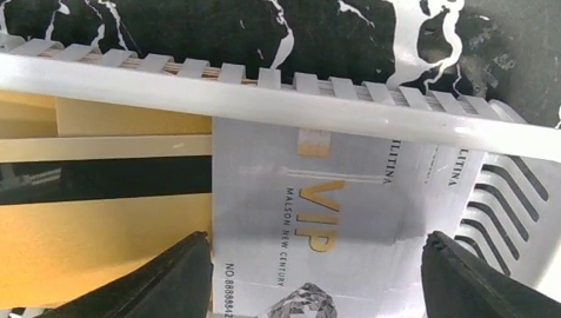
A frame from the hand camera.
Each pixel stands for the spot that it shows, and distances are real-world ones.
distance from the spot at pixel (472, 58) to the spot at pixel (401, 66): 2.0 cm.
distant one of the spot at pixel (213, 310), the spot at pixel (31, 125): The spot at pixel (213, 310).
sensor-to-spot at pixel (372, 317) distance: 16.8 cm.
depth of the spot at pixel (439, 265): 11.8 cm.
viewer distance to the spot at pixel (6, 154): 12.7 cm.
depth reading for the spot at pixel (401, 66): 14.3 cm.
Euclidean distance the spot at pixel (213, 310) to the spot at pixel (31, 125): 8.1 cm.
